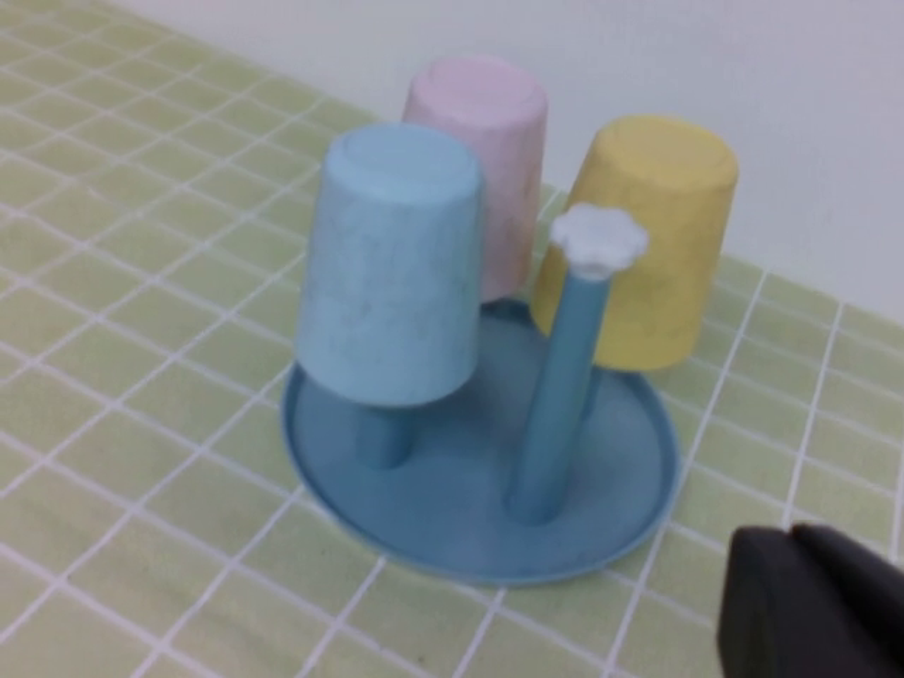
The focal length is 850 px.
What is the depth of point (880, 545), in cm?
40.0
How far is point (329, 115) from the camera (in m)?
0.629
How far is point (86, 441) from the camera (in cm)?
37.9
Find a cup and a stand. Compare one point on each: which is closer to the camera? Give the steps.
Cup: pixel (389, 262), depth ≈ 29.7 cm
Stand: pixel (425, 521), depth ≈ 36.9 cm
Comparison: 29.7 < 36.9
Closer to the camera: cup
